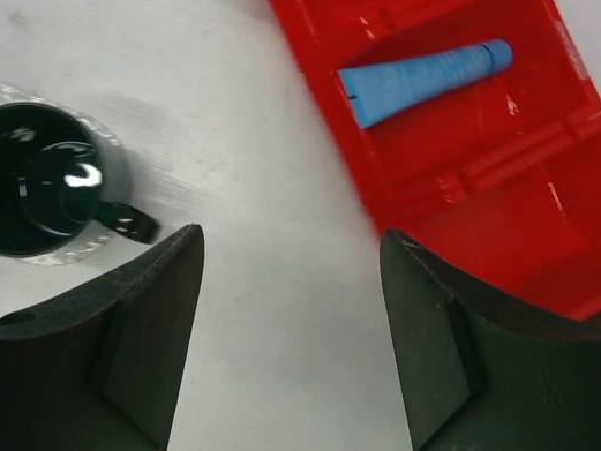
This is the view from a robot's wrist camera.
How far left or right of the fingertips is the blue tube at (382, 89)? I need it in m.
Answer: right by 0.064 m
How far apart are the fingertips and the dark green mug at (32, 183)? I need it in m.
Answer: 0.258 m
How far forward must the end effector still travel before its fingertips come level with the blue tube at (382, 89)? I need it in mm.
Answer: 182 mm
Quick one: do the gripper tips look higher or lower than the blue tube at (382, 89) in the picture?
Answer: lower
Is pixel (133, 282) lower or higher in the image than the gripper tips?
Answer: lower
